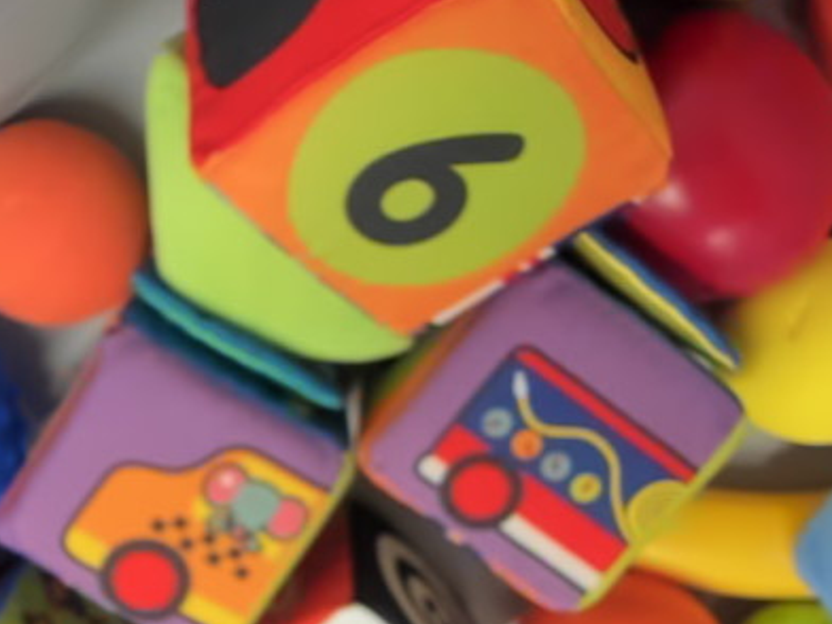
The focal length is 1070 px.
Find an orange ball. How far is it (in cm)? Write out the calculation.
Location: (47, 228)
Opposite edges: (14, 318), (77, 128)
Apparent size = sqrt((77 - 14)^2 + (318 - 128)^2) = 200 px
Real size ≈ 5.7 cm
Distance = focal length * real size / apparent size = 1070 * 5.7 / 200 = 30.5 cm
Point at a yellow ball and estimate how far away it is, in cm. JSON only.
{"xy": [830, 340], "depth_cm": 30.4}
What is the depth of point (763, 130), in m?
0.28
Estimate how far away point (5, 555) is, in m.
0.36
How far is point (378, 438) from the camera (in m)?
0.29
